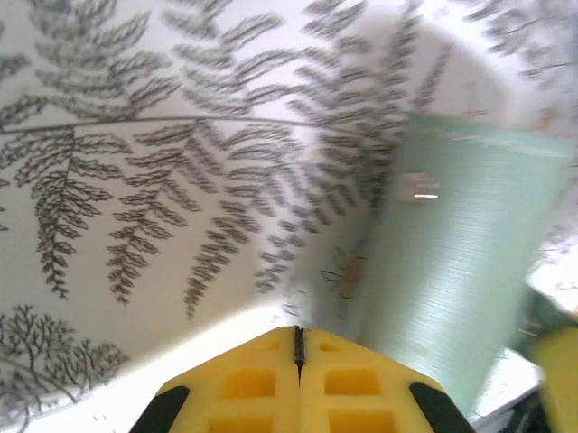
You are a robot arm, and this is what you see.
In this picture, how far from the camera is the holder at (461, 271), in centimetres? 8.4
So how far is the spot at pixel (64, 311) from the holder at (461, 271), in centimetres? 9.0
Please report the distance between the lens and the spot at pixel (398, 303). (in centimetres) 8.9
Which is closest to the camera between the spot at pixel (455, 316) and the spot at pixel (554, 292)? spot at pixel (455, 316)
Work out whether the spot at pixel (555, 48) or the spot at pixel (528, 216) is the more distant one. spot at pixel (555, 48)
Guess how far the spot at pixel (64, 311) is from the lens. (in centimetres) 7.5
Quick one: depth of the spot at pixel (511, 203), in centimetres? 8.1
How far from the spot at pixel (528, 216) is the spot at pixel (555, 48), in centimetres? 10.5
